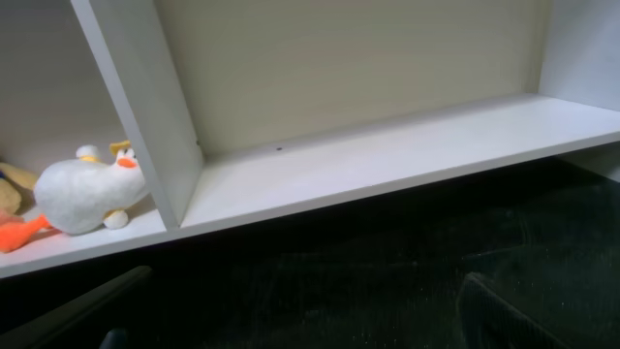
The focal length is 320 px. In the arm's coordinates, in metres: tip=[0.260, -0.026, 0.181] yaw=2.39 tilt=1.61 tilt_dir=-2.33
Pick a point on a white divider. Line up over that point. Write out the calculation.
White divider: at (145, 115)
Spot straight below the gripper: below the image
Offset right in the image ≈ -0.147 m
Offset up in the image ≈ 0.200 m
Image right, in the arm's axes = (cos(yaw), sin(yaw)) = (cos(2.39), sin(2.39)) = (-0.731, 0.683)
Image up, in the arm's axes = (-sin(yaw), cos(yaw)) = (-0.683, -0.731)
Move = offset right × image right + offset up × image up = -0.147 × (-0.731, 0.683) + 0.200 × (-0.683, -0.731) = (-0.029, -0.247) m
Goal = tip + move = (0.260, -0.026) + (-0.029, -0.247) = (0.231, -0.273) m
Length of the move = √((-0.029)² + (-0.247)²) = 0.249 m
Lined up to begin with (within 0.02 m)? 0.249 ≥ 0.02, so no
